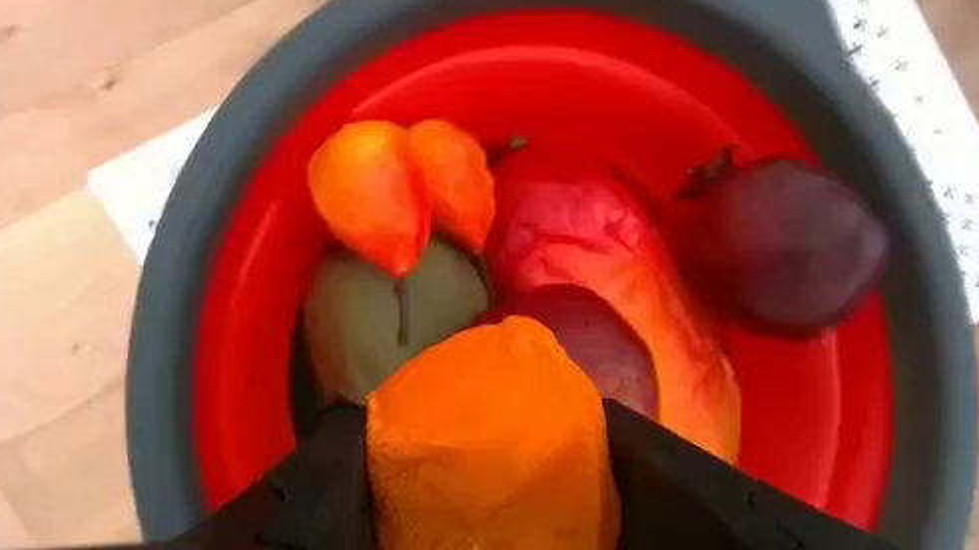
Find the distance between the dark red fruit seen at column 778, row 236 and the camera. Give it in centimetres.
15.5
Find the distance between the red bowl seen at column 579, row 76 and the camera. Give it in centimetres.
17.5
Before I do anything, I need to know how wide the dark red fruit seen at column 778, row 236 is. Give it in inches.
2.0
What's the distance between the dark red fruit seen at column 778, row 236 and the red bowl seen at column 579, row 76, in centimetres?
6.6
